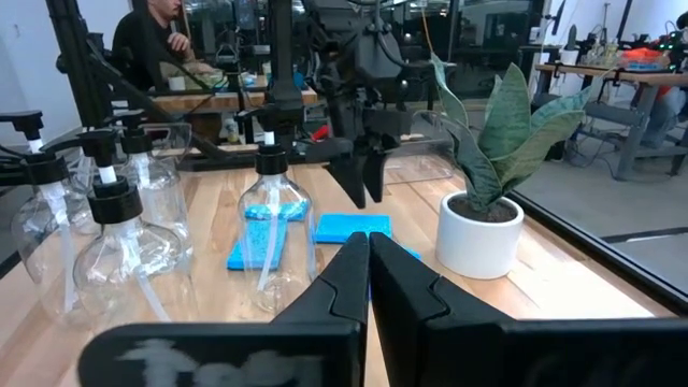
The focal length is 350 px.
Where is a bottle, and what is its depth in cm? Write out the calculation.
Pixel: (275, 243)
Opposite edges: (238, 225), (313, 221)
Size in pixels = sqrt((313 - 238)^2 + (225 - 221)^2) = 75 px
Actual size ≈ 7.1 cm
Depth = focal length * actual size / size in pixels = 350 * 7.1 / 75 = 33.1 cm
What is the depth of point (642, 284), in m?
0.38
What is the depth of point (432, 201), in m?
0.60
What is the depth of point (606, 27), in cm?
336.0
